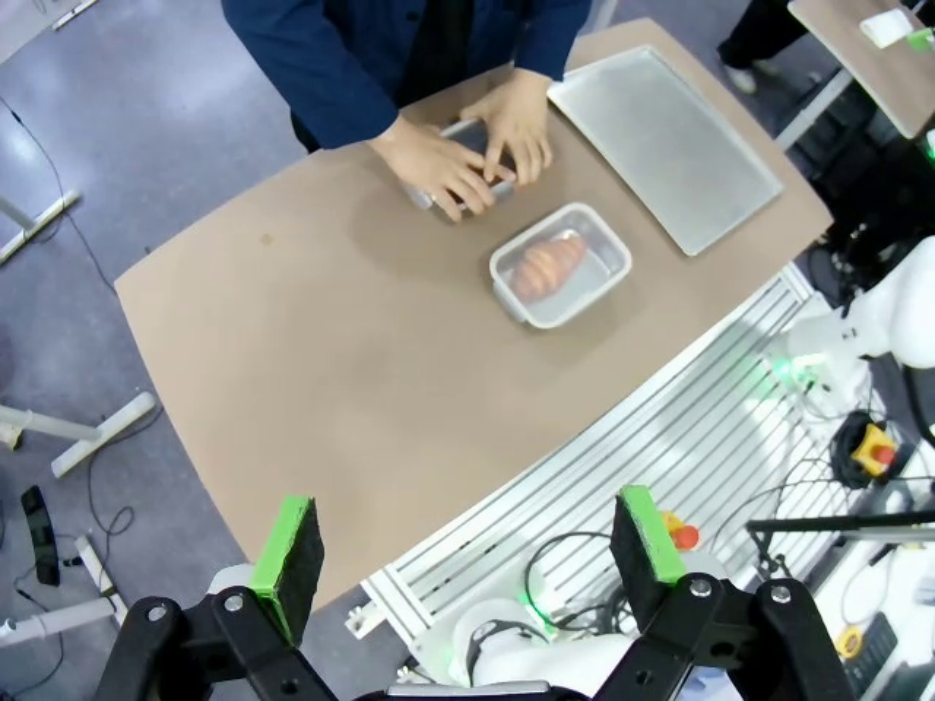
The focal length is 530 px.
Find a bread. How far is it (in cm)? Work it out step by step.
Pixel: (547, 263)
Endpoints: (529, 247), (564, 282)
Apparent size = √((564 - 529)² + (282 - 247)²) = 49 px
Physical size ≈ 7.2 cm
Depth = focal length × physical size / apparent size = 530 × 7.2 / 49 = 77.9 cm
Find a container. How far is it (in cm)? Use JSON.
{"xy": [605, 263], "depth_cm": 78.0}
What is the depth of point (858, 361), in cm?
80.3
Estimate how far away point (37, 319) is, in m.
1.532
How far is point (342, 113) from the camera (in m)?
0.634
